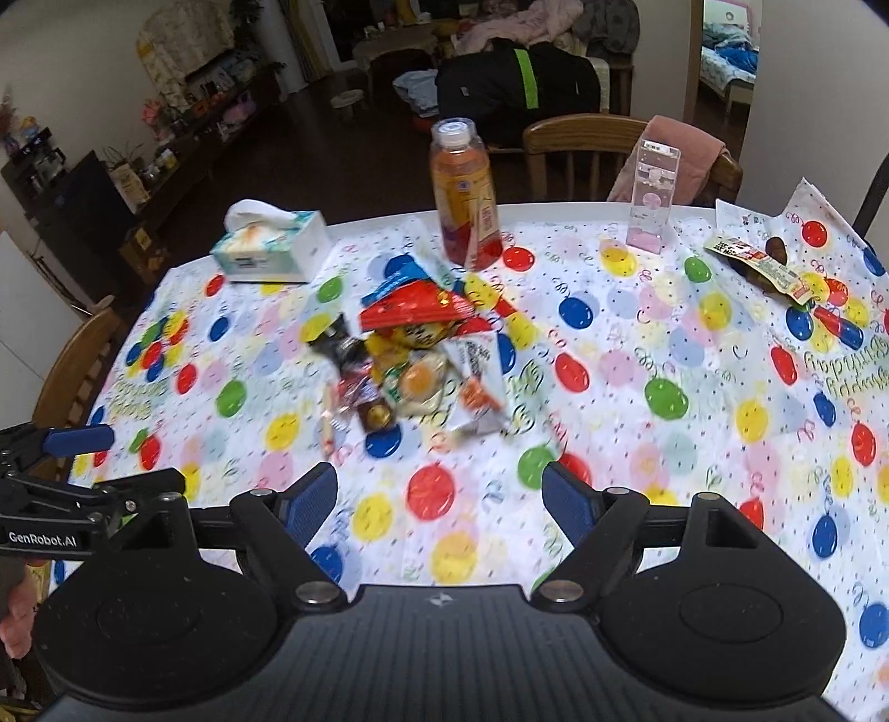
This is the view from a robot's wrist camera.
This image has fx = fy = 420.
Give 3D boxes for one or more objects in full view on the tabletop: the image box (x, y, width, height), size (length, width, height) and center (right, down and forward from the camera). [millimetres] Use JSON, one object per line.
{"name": "white snack packet", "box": [438, 331, 74, 103], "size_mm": [107, 55, 50], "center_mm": [28, 15, 384]}

